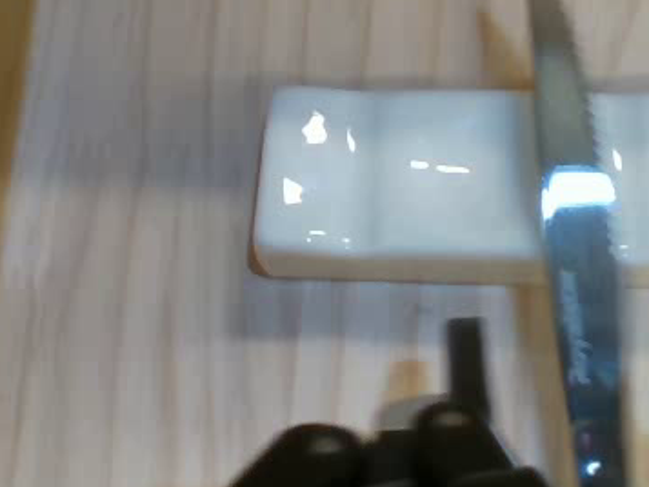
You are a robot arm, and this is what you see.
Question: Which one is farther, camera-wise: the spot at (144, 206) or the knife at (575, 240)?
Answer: spot at (144, 206)

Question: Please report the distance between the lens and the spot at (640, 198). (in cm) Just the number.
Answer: 25

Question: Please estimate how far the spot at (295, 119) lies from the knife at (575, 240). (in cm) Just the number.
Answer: 7

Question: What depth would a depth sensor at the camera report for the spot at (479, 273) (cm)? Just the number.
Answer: 26

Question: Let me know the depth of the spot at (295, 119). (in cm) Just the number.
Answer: 26

